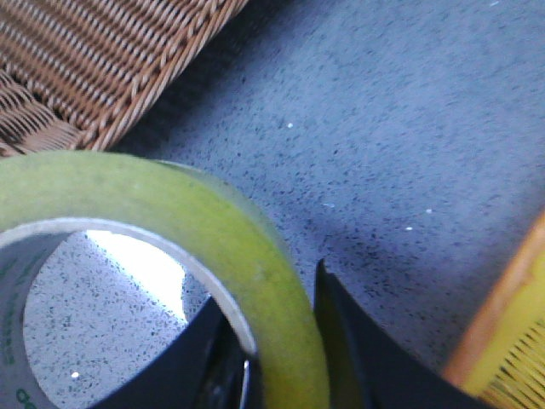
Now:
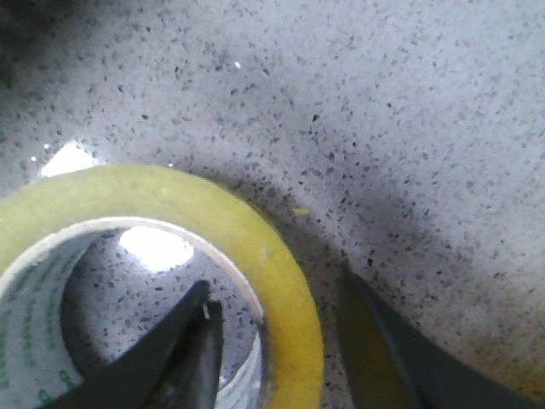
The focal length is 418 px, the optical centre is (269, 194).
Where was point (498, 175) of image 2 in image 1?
[448, 183]
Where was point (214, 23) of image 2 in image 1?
[276, 104]
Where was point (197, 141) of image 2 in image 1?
[268, 168]
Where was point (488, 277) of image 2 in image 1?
[447, 245]
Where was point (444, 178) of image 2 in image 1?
[415, 186]
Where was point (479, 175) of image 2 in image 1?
[436, 183]
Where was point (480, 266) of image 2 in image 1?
[442, 238]
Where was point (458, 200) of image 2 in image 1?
[424, 199]
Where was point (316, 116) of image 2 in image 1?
[335, 152]
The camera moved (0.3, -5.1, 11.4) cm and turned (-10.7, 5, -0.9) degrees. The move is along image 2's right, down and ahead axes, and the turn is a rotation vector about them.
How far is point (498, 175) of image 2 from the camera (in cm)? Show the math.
Match in image 1: (448, 183)
Lens distortion: small
Without the rotation = (448, 183) rotated by (10.7, -5, 0.9) degrees = (410, 108)
Disparity in x = 410 - 498 = -88 px
Pixels from centre = 410 - 269 = 141 px
Depth = (focal length × move right - pixels from centre × move ahead) / disparity = (418 × 0.3 - 141 × 11.4) / (-88) = (125.4 - 1607.4) / (-88) = -1482 / (-88) = 16.8 cm
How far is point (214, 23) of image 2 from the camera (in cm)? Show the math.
Match in image 1: (276, 104)
Lens distortion: small
Without the rotation = (276, 104) rotated by (10.7, -5, 0.9) degrees = (241, 17)
Disparity in x = 241 - 214 = 27 px
Pixels from centre = 241 - 269 = -28 px
Depth = (focal length × move right - pixels from centre × move ahead) / disparity = (418 × 0.3 - (-28) × 11.4) / 27 = (125.4 - (-319.2)) / 27 = 444.6 / 27 = 16.5 cm
